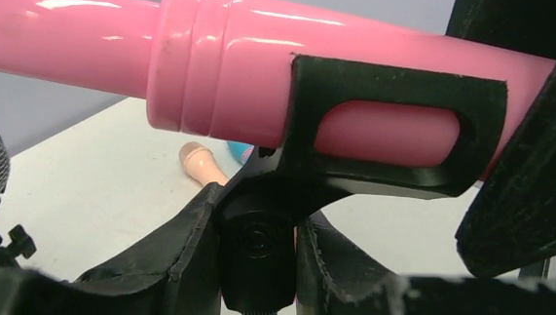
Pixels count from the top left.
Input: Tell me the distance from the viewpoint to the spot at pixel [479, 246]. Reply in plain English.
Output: It's roughly 9.6 centimetres from the lens.
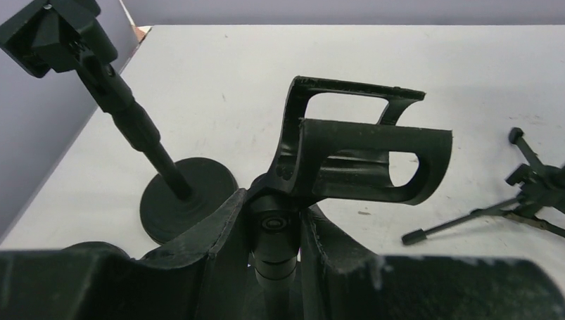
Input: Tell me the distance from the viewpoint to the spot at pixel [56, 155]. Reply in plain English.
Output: It's roughly 45.7 centimetres from the lens.
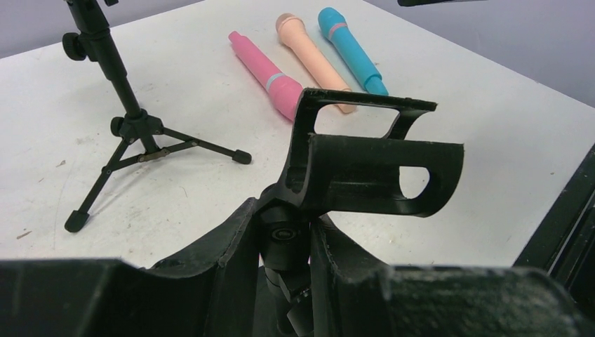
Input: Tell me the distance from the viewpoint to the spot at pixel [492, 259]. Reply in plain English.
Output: It's roughly 31.0 centimetres from the lens.
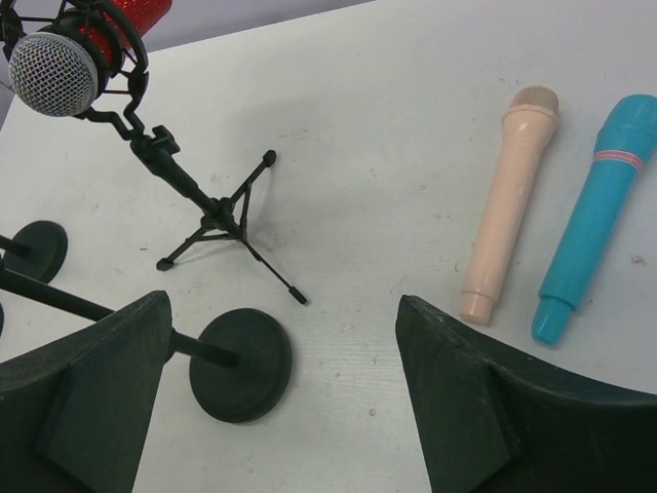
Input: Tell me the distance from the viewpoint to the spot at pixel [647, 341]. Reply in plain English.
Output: It's roughly 37.3 centimetres from the lens.
